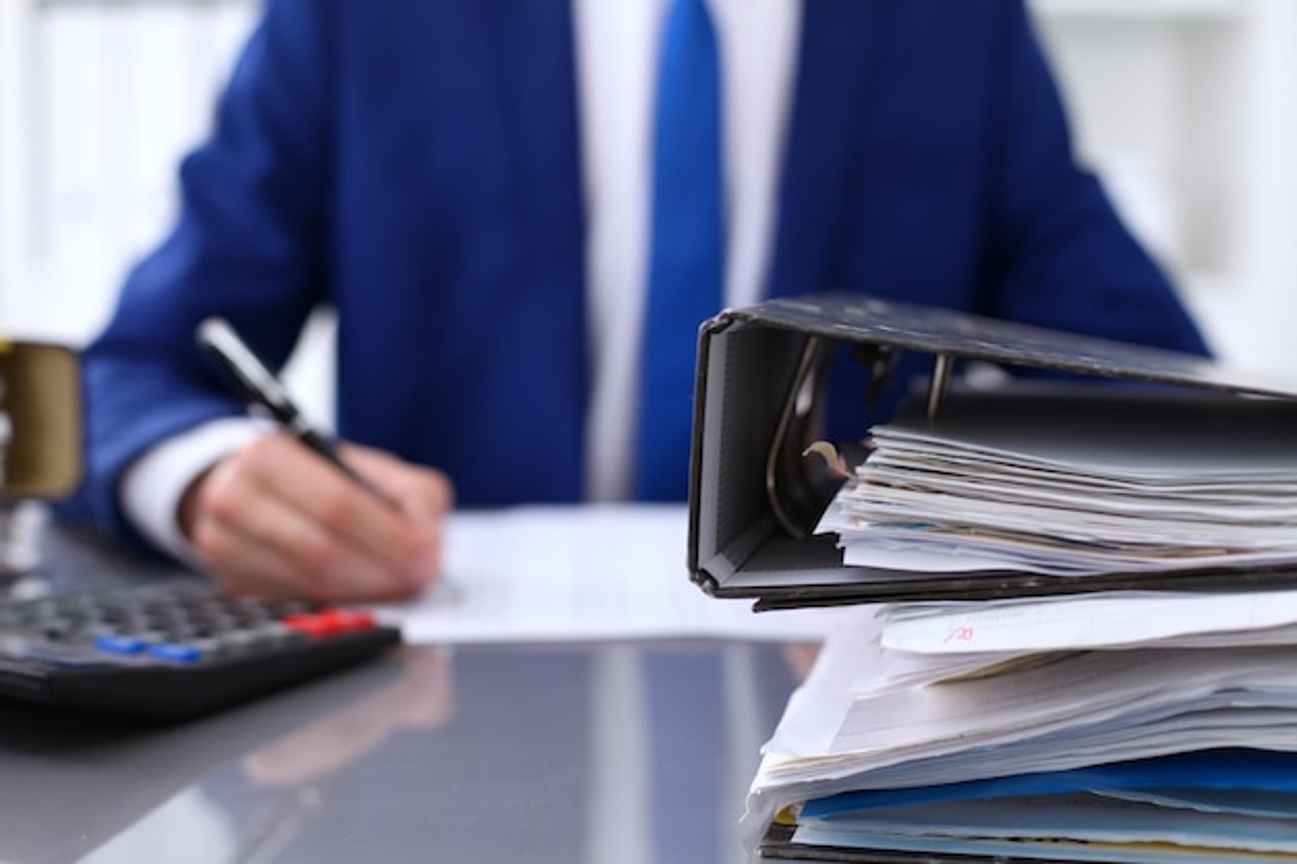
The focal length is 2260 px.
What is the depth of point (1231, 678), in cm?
57.1
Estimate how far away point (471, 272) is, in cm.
119.7
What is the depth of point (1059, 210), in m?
1.239
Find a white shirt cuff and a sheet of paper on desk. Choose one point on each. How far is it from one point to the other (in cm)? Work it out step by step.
White shirt cuff: pixel (177, 475), depth ≈ 95.4 cm
Sheet of paper on desk: pixel (581, 581), depth ≈ 89.8 cm
Difference in the image plane ≈ 17.7 cm
Depth difference = 95.4 - 89.8 = 5.6 cm
Total distance = sqrt(difference in the image plane^2 + depth difference^2) = sqrt(17.7^2 + 5.6^2) = 18.6 cm
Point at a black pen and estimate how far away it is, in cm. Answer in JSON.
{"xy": [274, 396], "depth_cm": 85.9}
